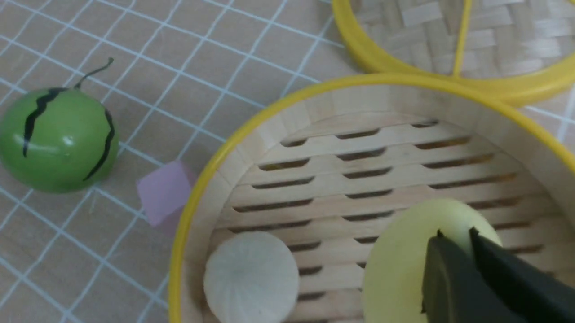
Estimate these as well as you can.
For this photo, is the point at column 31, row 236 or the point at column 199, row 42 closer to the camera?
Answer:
The point at column 31, row 236.
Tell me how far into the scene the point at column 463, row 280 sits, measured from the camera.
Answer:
0.089m.
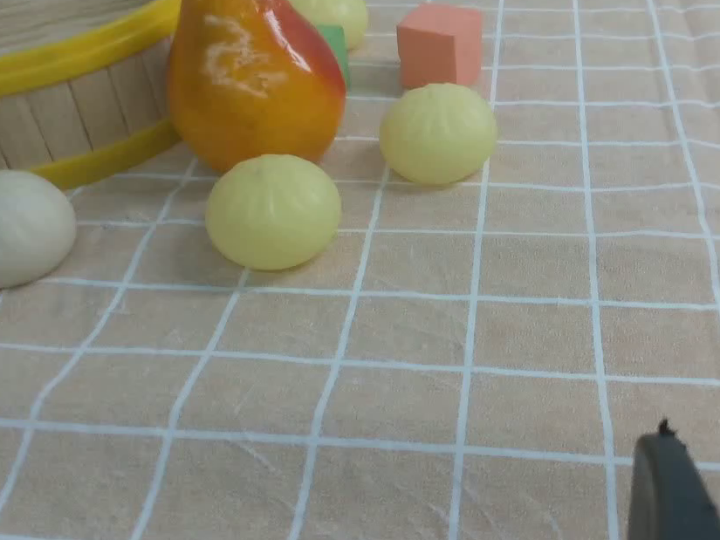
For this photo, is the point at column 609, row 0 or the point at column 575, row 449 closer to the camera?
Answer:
The point at column 575, row 449.
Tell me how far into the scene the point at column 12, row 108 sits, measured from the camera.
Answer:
0.362m.
